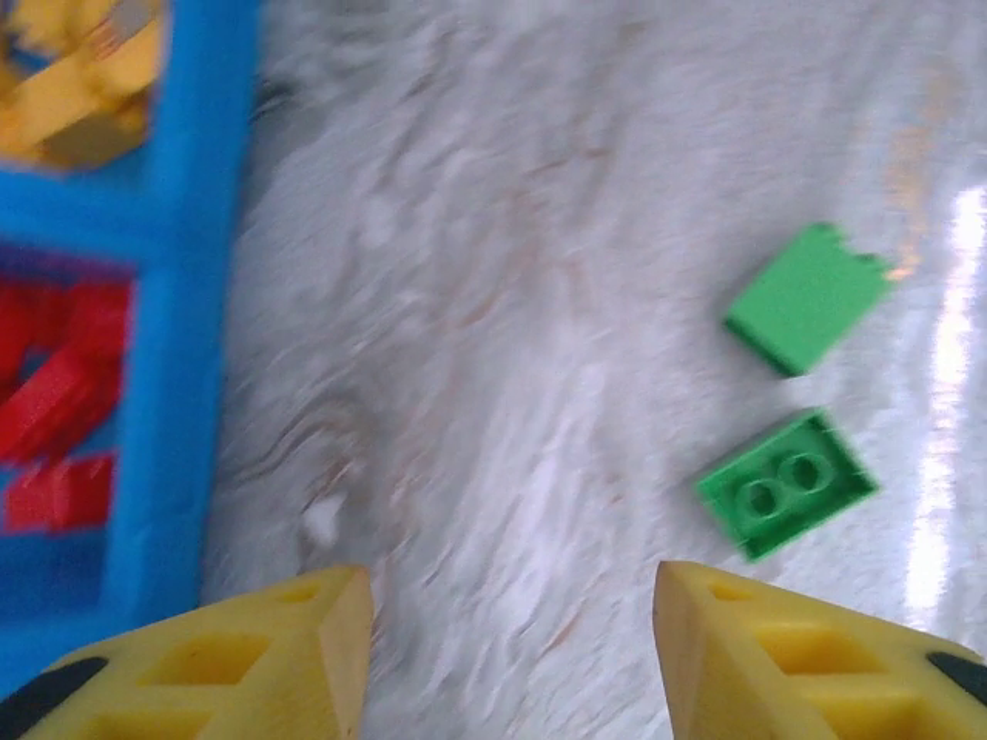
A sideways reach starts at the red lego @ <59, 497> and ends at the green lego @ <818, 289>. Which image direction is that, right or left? right
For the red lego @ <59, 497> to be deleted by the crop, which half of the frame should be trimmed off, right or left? left
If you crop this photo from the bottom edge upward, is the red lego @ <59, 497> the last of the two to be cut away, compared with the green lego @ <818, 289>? no
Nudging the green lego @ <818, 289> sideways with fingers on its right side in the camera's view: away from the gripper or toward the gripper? toward the gripper
